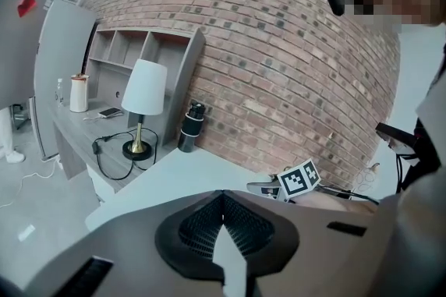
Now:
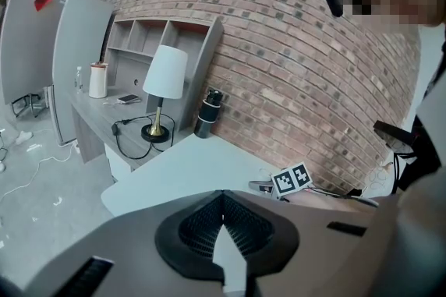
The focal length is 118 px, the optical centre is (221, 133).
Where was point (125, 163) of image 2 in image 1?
[108, 184]
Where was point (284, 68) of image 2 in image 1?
[266, 78]
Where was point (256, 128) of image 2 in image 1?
[240, 139]
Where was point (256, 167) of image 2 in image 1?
[244, 178]
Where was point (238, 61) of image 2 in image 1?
[220, 72]
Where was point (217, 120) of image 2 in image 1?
[202, 133]
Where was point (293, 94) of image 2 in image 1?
[276, 104]
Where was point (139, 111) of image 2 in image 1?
[121, 126]
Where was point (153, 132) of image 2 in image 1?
[134, 150]
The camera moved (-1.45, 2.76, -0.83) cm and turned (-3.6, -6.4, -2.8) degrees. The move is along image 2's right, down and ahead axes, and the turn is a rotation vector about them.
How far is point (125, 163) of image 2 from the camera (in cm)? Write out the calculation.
Match in image 1: (108, 184)
Lens distortion: too large to triangulate
Estimated depth ~ 33.1 cm
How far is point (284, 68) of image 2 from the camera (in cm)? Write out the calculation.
Match in image 1: (266, 78)
Lens distortion: too large to triangulate
Estimated depth ~ 49.5 cm
